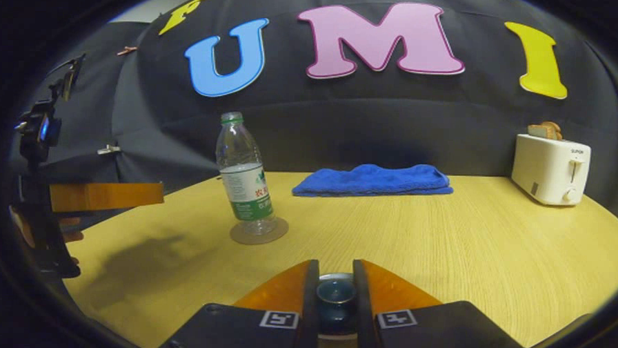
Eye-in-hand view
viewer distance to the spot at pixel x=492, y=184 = 39.7 centimetres
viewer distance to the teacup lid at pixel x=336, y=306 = 9.2 centimetres
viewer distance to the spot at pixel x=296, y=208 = 43.0 centimetres
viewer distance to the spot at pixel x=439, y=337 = 4.4 centimetres
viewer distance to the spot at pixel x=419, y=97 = 44.2 centimetres
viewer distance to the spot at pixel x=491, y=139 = 40.5 centimetres
